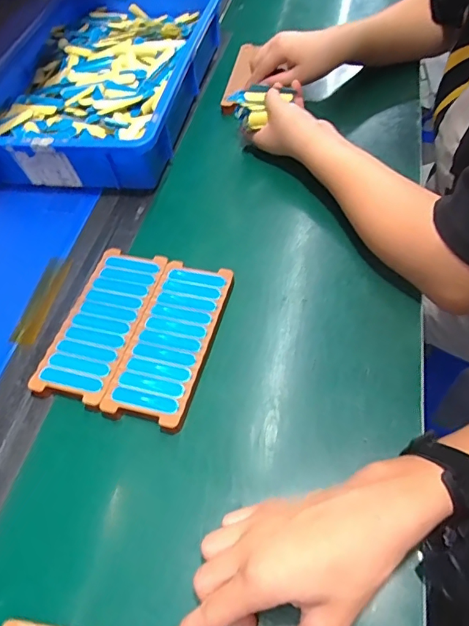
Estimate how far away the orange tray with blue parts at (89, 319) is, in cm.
47.7
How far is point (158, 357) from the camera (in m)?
0.450
